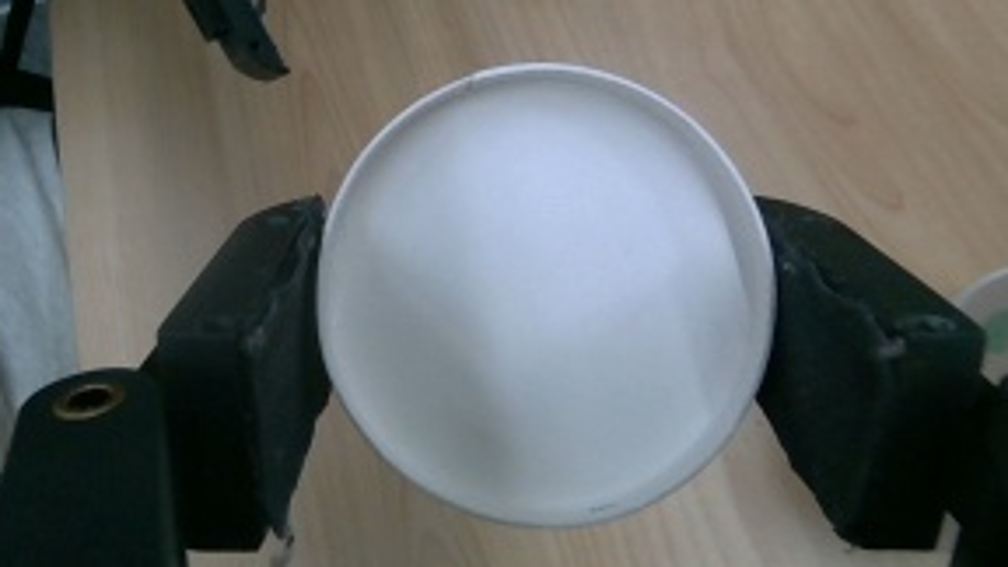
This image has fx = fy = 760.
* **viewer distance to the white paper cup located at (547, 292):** 0.089 metres.
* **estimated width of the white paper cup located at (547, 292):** 0.051 metres.
